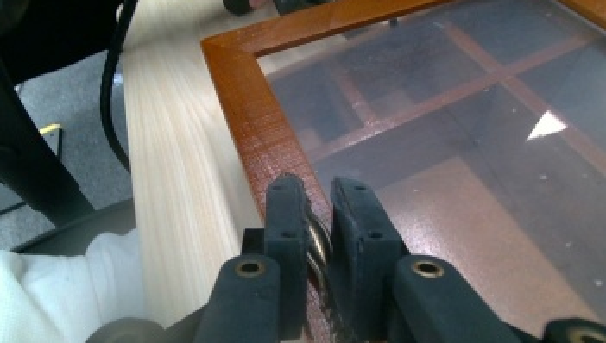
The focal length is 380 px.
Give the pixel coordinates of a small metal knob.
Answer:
[320, 254]

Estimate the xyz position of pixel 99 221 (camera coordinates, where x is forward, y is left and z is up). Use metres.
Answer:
(0.422, 0.238, -0.058)

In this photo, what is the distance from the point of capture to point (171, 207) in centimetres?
24.6

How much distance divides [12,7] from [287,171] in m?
0.266

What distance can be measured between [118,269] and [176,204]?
10.9 cm

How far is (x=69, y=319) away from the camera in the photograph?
0.900 feet

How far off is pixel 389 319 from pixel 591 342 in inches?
1.32

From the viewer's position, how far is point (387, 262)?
8.0 centimetres

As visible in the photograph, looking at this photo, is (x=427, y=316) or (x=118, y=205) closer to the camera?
(x=427, y=316)

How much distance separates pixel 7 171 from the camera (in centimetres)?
38.7

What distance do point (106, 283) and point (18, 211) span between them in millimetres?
1172

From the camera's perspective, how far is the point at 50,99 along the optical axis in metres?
1.514

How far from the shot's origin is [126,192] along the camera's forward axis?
1.143m

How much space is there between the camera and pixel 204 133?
277 millimetres

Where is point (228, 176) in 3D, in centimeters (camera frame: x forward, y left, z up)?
(25.1, 5.0, -0.4)

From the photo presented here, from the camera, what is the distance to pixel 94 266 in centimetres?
31.7

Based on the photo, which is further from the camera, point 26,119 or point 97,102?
point 97,102

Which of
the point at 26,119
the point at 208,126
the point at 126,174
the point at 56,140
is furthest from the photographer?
the point at 56,140
